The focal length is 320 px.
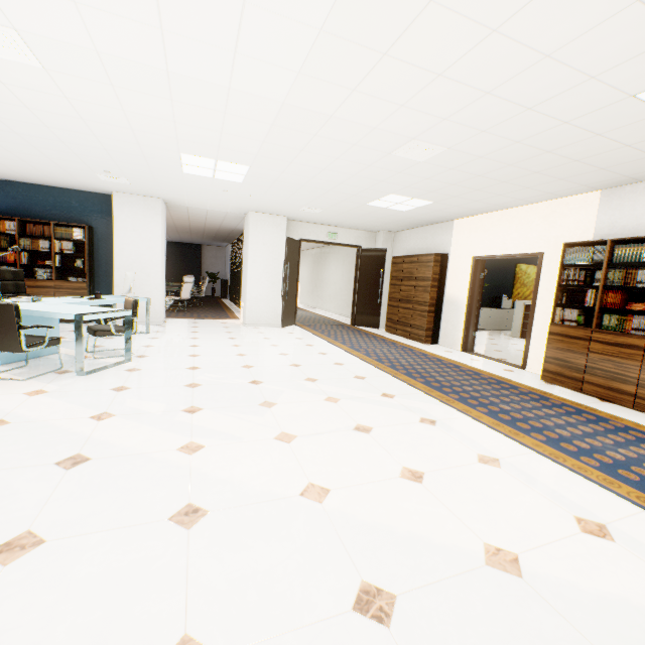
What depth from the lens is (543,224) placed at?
18.6ft

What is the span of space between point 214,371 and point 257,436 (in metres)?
2.01

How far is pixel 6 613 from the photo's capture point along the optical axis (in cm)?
124

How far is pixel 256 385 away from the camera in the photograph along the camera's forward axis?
4031mm

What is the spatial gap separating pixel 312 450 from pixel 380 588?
3.90 ft

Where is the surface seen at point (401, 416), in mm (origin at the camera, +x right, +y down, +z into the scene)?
(830, 988, 3383)

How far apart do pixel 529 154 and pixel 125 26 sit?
4.14 metres

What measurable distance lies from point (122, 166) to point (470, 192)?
5.86 meters

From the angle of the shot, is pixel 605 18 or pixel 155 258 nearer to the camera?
pixel 605 18

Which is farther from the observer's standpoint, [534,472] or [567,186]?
[567,186]

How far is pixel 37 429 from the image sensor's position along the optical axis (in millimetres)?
2598

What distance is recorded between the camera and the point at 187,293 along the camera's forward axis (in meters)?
10.7

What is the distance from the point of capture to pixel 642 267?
413 centimetres

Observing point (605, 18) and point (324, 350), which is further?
point (324, 350)

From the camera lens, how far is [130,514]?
1776 mm

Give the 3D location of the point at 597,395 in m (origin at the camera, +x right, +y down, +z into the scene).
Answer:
(3.82, 1.02, 4.49)

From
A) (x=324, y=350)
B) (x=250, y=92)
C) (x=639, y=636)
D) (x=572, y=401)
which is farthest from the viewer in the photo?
(x=324, y=350)

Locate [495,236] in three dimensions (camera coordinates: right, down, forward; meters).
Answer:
(3.52, -1.76, 6.57)

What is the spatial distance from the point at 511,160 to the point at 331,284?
10700 mm

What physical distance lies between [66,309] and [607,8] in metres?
5.66

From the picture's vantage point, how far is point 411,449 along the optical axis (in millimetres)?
2703

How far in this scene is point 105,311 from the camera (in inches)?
165

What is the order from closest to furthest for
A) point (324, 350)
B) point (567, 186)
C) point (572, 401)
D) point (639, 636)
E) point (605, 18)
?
point (639, 636), point (605, 18), point (572, 401), point (567, 186), point (324, 350)
